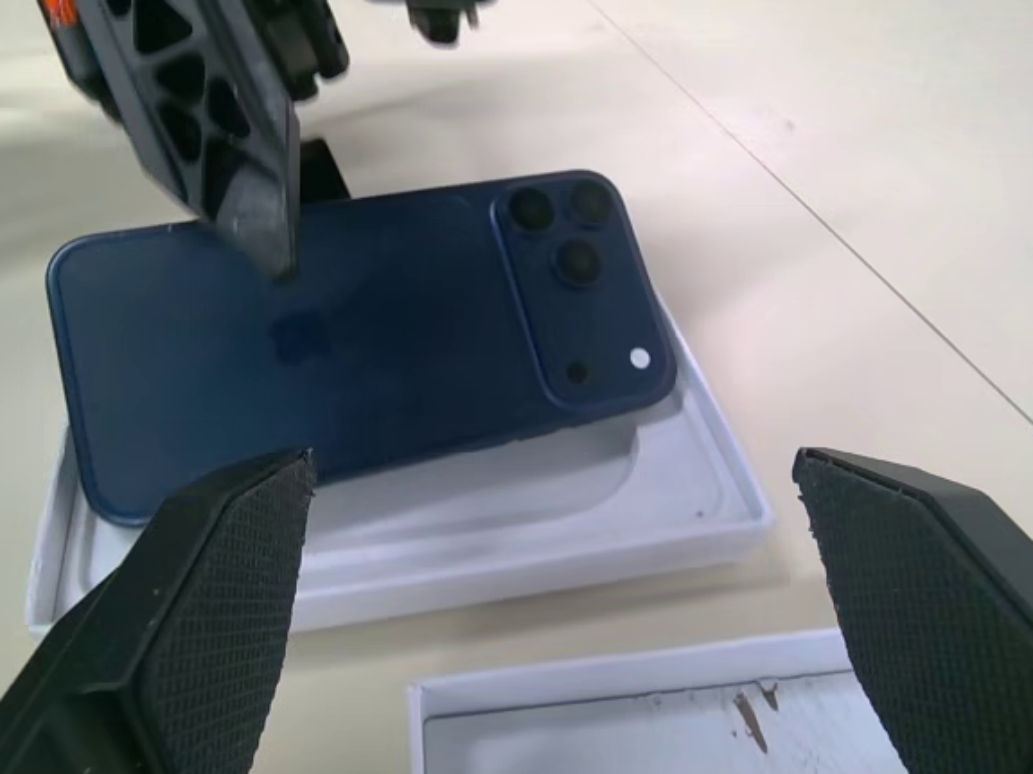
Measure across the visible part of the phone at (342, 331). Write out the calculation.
Real size ≈ 15.2 cm
Endpoints: (65, 390), (644, 268)
Size in the image = √((644 - 65)² + (390 - 268)²) = 592 px
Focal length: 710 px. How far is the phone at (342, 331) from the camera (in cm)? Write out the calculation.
Depth = focal length · real size / size in the image = 710 · 15.2 / 592 = 18.2 cm
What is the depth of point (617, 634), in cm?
17.5
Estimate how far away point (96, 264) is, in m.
0.168
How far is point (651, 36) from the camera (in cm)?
38.2
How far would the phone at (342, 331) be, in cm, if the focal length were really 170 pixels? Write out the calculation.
Depth = focal length · real size / size in the image = 170 · 15.2 / 592 = 4.4 cm
